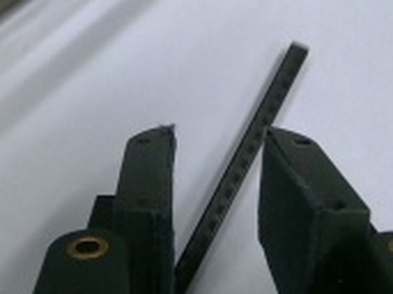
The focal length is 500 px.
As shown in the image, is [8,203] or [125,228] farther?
[8,203]

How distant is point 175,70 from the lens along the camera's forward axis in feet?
0.524

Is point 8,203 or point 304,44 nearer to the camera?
point 8,203

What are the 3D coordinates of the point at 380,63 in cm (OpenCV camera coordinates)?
(6.0, -2.7, 16.5)

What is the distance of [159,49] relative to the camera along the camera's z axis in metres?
0.163

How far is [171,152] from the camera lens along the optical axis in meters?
0.095

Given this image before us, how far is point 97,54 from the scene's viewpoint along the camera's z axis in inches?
6.35

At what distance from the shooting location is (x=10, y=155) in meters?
0.143

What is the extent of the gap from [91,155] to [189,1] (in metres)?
0.067

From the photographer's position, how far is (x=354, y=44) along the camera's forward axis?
0.550 ft

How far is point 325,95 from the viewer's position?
6.22 inches

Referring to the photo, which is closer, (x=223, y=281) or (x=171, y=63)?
(x=223, y=281)

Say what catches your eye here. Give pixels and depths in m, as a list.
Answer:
- thin black chopstick (262, 106): 0.152 m

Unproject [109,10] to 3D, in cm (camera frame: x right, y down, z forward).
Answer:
(-3.0, -4.7, 17.0)

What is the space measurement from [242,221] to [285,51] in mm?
61

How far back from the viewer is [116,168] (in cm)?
14.4

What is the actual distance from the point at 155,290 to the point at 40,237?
6.5cm
